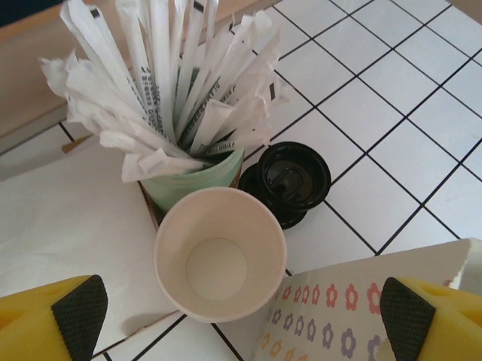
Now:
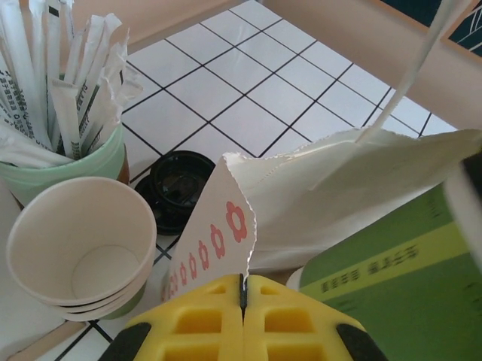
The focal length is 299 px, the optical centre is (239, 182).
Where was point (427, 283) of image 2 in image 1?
out of view
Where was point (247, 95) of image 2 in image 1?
[359, 77]
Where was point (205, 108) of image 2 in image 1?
[312, 90]
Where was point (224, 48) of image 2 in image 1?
[336, 17]
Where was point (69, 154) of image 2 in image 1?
[195, 152]
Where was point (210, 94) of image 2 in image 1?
[318, 73]
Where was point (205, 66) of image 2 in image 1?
[315, 39]
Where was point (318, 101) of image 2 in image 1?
[443, 87]
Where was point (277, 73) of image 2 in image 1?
[397, 49]
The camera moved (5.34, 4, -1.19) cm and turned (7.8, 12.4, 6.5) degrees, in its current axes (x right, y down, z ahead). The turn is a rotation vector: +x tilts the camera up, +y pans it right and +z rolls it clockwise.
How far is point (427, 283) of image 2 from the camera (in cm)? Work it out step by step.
In image 1: out of view, so can't triangulate
Estimated depth ~ 10.2 cm
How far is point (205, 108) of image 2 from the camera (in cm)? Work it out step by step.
In image 1: (312, 90)
Lens distortion: small
Without the rotation = (312, 90) rotated by (-7.8, -12.4, -6.5) degrees = (237, 131)
Parallax in x = 237 - 205 = 32 px
Pixels from centre = 237 - 239 = -2 px
Depth = (focal length * move right - pixels from centre * move ahead) / parallax = (299 * 5.34 - (-2) * (-1.19)) / 32 = (1596.66 - 2.38) / 32 = 1594.28 / 32 = 49.8 cm
